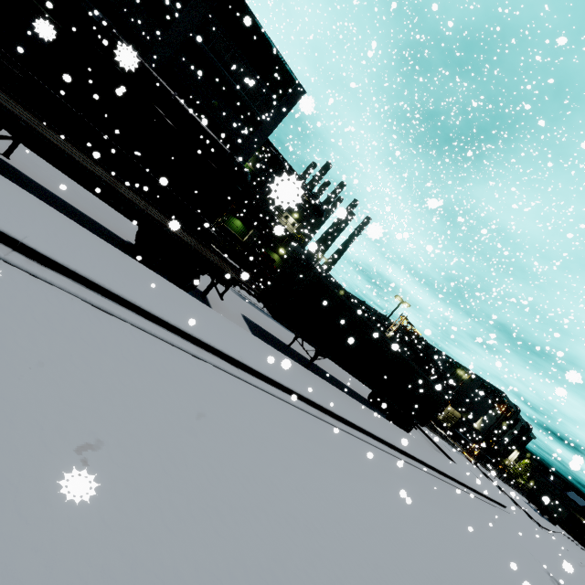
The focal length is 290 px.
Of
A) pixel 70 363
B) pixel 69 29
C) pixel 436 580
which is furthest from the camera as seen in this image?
pixel 69 29

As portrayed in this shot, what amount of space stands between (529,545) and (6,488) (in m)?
26.8

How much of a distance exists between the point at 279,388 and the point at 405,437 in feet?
38.1

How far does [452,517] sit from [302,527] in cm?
982

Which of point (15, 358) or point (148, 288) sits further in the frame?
point (148, 288)

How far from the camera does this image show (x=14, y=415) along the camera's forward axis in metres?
2.76

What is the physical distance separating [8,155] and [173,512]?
1121 cm

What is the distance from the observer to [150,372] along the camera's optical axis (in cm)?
485

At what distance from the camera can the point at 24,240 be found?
16.0 feet

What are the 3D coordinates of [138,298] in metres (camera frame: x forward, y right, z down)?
(6.18, -3.25, 0.13)

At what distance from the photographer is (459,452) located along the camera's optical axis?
39.6 m

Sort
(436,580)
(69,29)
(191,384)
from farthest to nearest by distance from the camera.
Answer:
1. (69,29)
2. (436,580)
3. (191,384)

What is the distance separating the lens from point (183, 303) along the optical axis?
26.6ft

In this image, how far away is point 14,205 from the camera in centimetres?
577

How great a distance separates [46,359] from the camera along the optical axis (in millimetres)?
3557

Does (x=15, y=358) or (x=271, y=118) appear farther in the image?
(x=271, y=118)

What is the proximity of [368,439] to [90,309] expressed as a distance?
1024 centimetres

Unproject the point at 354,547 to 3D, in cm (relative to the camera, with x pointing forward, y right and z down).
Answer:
(489, 103, 426)

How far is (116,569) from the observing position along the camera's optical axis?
234cm

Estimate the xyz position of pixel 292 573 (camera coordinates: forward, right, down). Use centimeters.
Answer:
(354, -1, 340)

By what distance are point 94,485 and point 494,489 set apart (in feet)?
141

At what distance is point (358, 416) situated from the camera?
12.2m

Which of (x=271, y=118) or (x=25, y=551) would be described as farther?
(x=271, y=118)
